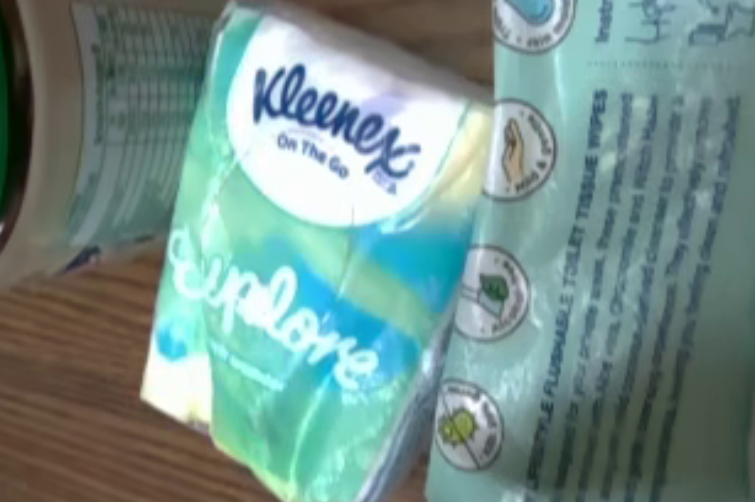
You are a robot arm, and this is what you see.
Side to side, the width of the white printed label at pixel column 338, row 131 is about 25 mm.
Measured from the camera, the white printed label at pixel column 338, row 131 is 117 mm away.
